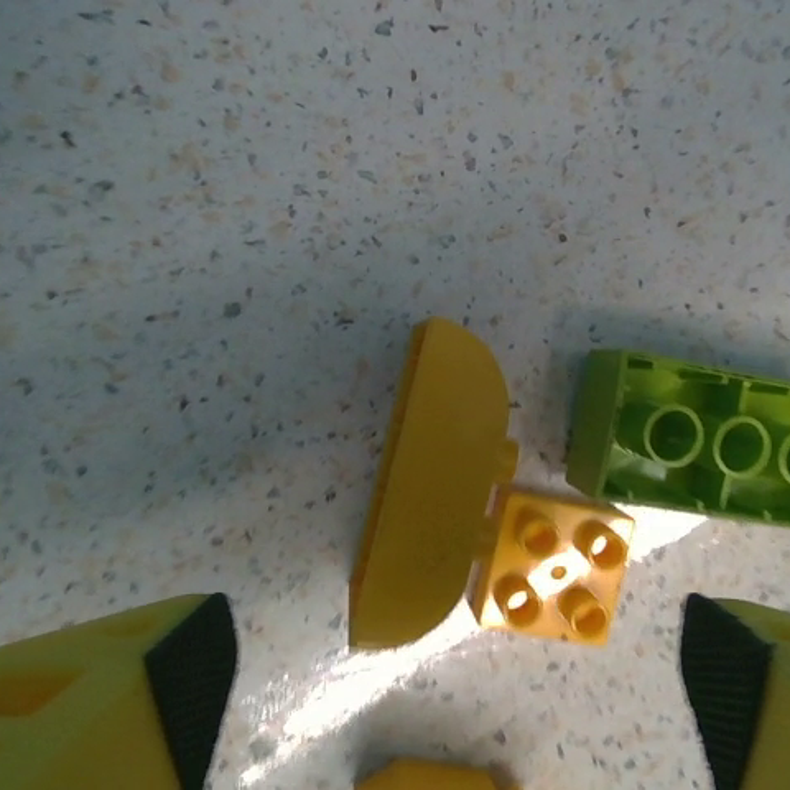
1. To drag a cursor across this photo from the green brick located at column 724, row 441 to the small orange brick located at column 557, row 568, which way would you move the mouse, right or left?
left
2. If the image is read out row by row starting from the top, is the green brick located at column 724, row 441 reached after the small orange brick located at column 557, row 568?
no
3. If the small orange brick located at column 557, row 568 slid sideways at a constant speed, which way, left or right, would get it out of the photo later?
left
